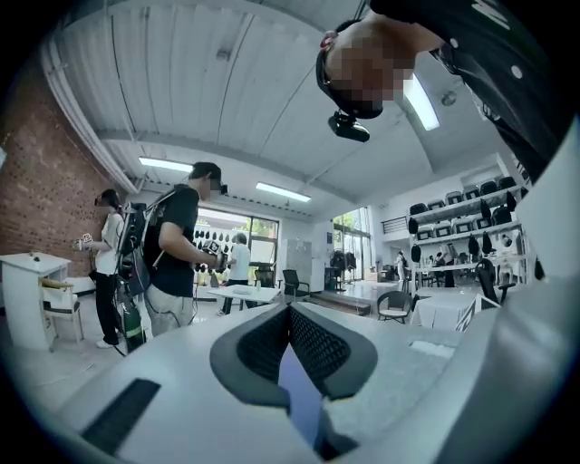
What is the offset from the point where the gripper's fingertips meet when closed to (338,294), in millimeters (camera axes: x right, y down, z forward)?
(1460, 1808, 3748)

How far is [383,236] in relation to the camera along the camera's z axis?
662.2 cm

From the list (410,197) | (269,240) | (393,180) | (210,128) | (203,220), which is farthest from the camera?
(410,197)

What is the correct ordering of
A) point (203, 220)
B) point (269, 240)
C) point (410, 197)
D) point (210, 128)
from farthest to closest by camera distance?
point (410, 197), point (269, 240), point (203, 220), point (210, 128)

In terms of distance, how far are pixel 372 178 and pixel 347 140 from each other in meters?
1.205

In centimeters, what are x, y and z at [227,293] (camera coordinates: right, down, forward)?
(-71.5, 67.8, 139.4)

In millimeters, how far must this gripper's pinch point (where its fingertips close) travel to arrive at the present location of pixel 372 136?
2422

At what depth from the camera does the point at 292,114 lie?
1436 mm

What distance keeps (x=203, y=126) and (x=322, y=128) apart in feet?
5.669

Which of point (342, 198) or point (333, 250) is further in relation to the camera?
point (333, 250)

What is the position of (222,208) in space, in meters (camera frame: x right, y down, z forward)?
(-2.024, -0.730, 3.807)

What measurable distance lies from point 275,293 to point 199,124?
2608 mm

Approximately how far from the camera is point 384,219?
6.690 m

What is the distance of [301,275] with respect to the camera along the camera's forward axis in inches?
159.44

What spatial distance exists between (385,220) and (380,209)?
73.7 cm

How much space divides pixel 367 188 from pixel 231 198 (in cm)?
366.2

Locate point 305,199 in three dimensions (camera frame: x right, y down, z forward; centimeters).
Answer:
(34.5, -75.0, 299.7)

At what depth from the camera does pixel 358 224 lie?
626.3 cm

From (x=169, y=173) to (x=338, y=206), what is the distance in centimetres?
460.1

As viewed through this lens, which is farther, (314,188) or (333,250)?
(333,250)

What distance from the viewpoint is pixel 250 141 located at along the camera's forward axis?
1.887m

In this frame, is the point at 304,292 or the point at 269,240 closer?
the point at 304,292

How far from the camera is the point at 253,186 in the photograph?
10.490 ft

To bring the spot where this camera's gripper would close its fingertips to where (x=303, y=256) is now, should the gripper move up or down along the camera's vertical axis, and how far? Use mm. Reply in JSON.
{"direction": "down", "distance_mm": 682}

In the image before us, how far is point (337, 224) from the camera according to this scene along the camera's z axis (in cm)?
591.0

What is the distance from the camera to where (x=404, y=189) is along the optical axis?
236.3cm

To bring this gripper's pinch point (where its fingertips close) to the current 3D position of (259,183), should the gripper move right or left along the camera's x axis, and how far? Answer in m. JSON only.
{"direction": "left", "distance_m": 0.583}
